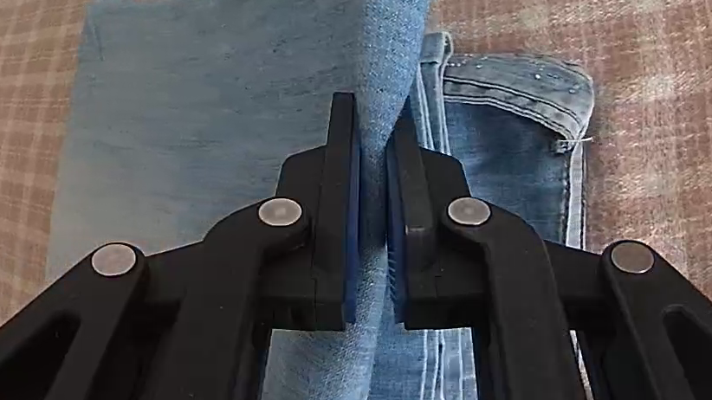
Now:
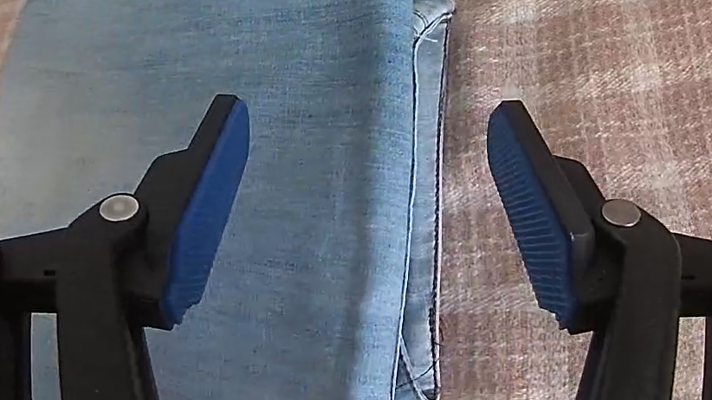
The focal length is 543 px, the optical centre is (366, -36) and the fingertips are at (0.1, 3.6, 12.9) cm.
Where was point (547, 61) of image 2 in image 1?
[686, 144]
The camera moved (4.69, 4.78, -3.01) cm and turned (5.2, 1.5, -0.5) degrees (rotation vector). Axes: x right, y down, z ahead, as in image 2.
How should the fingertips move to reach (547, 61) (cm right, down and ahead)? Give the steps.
In image 1: (686, 144)
Lens distortion: too large to triangulate
Depth by eye ≈ 19.7 cm
Right of the camera ≈ 6.9 cm
Down from the camera ≈ 3.7 cm
From the fingertips = (right, down, depth) - fingertips = (6.9, 3.7, 19.7) - (0.1, 3.6, 12.9) = (6.8, 0.1, 6.8) cm
If I closed now, would that point be between the fingertips? no
